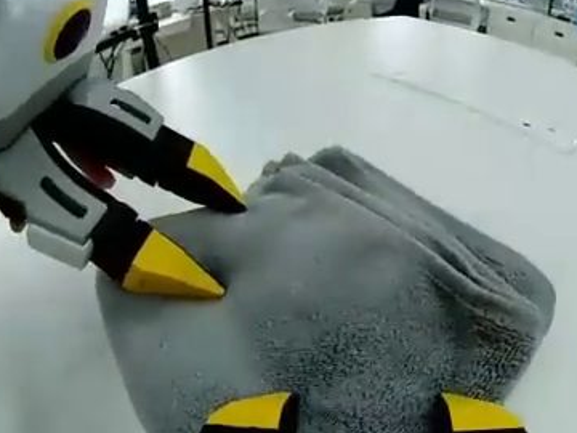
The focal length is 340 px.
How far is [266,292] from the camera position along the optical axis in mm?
149

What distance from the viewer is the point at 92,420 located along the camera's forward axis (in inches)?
5.23

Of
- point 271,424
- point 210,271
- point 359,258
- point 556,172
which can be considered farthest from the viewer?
point 556,172

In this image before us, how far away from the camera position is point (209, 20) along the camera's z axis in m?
1.731

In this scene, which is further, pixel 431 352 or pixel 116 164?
pixel 116 164

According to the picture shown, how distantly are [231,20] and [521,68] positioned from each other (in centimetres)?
212.2

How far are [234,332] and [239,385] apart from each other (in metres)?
0.025

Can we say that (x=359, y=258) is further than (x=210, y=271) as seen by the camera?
No

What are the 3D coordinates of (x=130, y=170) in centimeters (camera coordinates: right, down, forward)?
(-9.4, -2.8, 18.4)

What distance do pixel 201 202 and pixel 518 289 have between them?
7.00 inches

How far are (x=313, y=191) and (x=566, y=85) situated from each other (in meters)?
0.593

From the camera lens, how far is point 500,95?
1.224 feet

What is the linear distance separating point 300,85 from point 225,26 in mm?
2096

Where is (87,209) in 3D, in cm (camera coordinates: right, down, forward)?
(-9.2, -0.5, 13.3)

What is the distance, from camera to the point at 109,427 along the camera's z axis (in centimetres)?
13.0

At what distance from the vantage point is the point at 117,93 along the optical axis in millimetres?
172

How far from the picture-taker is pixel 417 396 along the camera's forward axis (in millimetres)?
100

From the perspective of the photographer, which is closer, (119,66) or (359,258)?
(359,258)

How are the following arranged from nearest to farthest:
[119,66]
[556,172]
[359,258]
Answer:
[359,258]
[556,172]
[119,66]

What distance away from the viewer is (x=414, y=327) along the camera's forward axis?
4.67 inches

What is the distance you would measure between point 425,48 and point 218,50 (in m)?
0.454

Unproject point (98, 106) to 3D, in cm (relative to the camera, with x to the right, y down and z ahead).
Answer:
(-10.6, -6.1, 15.7)

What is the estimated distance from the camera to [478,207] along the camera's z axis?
20.9 centimetres
